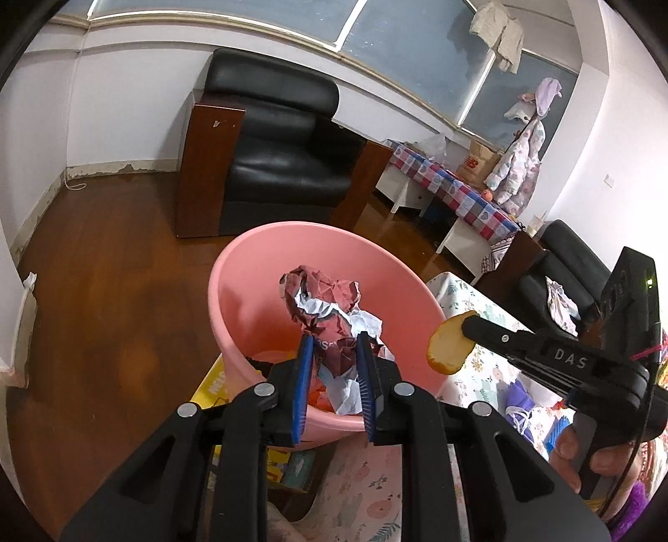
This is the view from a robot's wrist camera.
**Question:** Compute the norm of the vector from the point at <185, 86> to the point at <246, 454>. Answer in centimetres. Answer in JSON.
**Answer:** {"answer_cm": 158.4}

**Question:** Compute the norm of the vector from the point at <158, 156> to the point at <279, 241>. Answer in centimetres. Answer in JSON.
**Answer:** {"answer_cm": 148.1}

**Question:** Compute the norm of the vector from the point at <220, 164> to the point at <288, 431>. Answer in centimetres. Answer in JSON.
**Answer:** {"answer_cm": 89.8}

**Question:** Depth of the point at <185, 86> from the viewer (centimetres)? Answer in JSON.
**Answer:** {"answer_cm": 92.7}

